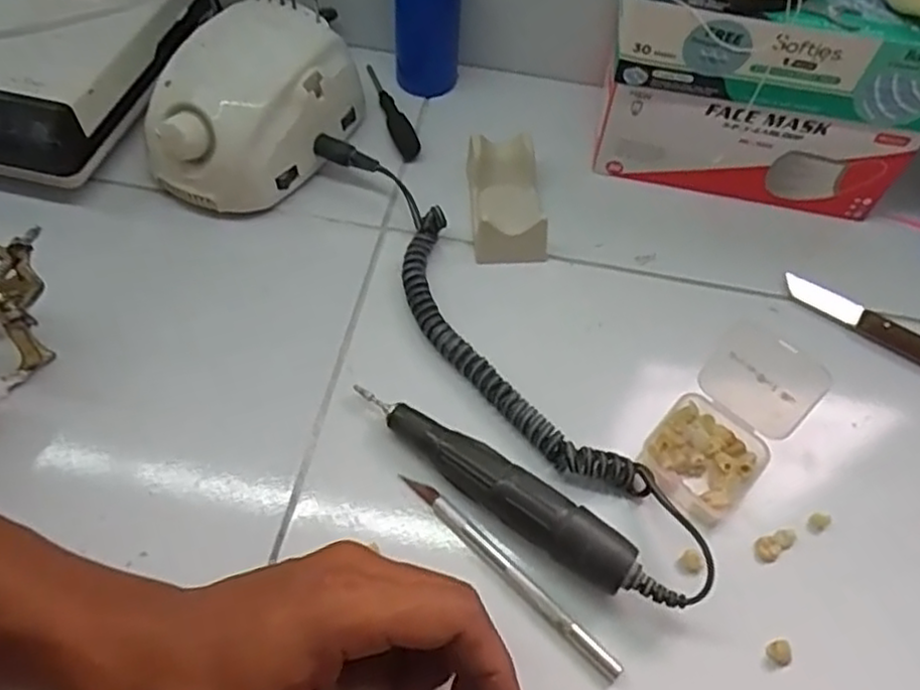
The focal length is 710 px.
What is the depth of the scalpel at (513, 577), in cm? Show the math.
Edges: (414, 479), (620, 676)
True size ~ 13.9 cm
Apparent size = sqrt((620 - 414)**2 + (676 - 479)**2) = 285 px
Depth = focal length * true size / apparent size = 710 * 13.9 / 285 = 34.6 cm
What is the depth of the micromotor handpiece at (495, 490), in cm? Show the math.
Edges: (354, 387), (632, 573)
True size ~ 17.1 cm
Apparent size = sqrt((632 - 354)**2 + (573 - 387)**2) = 334 px
Depth = focal length * true size / apparent size = 710 * 17.1 / 334 = 36.4 cm
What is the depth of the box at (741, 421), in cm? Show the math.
Edges: (791, 343), (670, 497)
True size ~ 10.5 cm
Apparent size = sqrt((791 - 670)**2 + (497 - 343)**2) = 196 px
Depth = focal length * true size / apparent size = 710 * 10.5 / 196 = 38.0 cm
